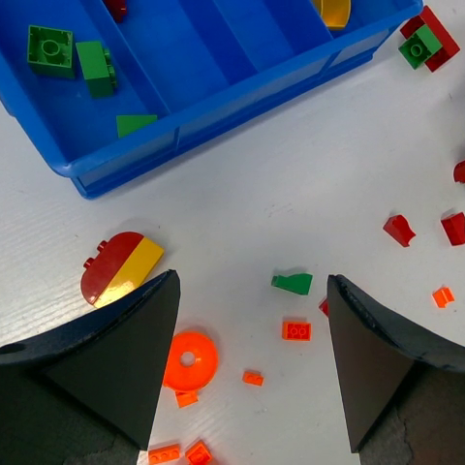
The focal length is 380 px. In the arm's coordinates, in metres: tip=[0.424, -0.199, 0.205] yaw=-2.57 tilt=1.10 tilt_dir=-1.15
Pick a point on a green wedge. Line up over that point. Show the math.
Green wedge: at (294, 283)
Where the gripper would land: (200, 296)
Gap right in the picture ~ 0.082 m
Gap up in the picture ~ 0.013 m
Picture right, in the arm's axes = (cos(yaw), sin(yaw)) = (cos(-2.57), sin(-2.57)) = (-0.841, -0.541)
Picture up, in the arm's axes = (-sin(yaw), cos(yaw)) = (0.541, -0.841)
Move = gap right * picture right + gap up * picture up = 0.082 * (-0.841, -0.541) + 0.013 * (0.541, -0.841) = (-0.062, -0.055) m
Target = tip + move = (0.424, -0.199) + (-0.062, -0.055) = (0.362, -0.254) m
Length of the move = sqrt((-0.062)**2 + (-0.055)**2) = 0.083 m
Lined up to begin with (within 0.02 m)? 0.083 >= 0.02, so no
